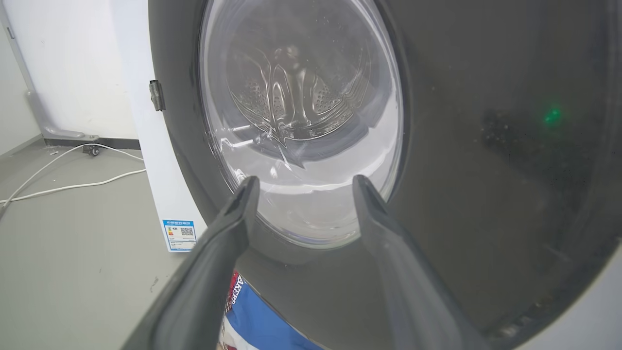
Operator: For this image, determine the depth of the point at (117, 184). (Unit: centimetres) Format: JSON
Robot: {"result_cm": 84.3}
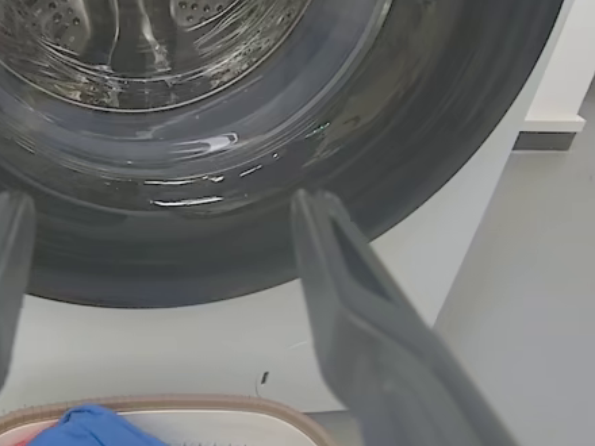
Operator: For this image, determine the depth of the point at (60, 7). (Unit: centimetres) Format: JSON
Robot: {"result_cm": 42.5}
